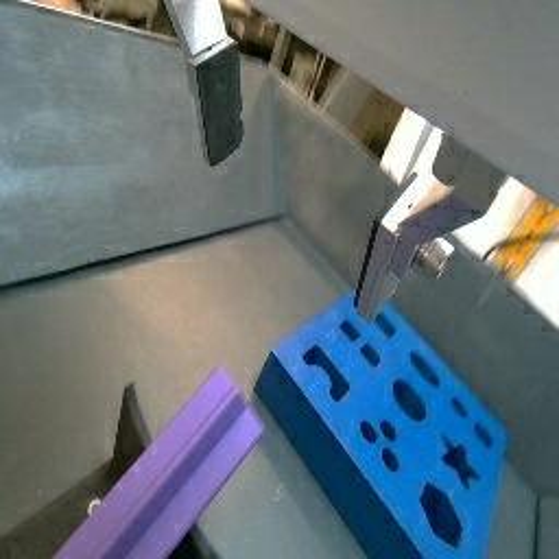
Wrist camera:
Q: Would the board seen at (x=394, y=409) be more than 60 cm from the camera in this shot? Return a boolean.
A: false
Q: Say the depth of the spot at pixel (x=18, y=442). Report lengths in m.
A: I'd say 0.251 m.
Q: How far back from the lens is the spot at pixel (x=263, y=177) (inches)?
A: The camera is 23.5 in from the spot at pixel (x=263, y=177).
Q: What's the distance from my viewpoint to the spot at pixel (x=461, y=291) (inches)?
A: The spot at pixel (x=461, y=291) sits about 19.6 in away.
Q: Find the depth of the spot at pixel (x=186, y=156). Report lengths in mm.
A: 477 mm from the camera.
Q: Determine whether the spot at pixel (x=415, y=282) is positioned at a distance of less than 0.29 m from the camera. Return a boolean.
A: false
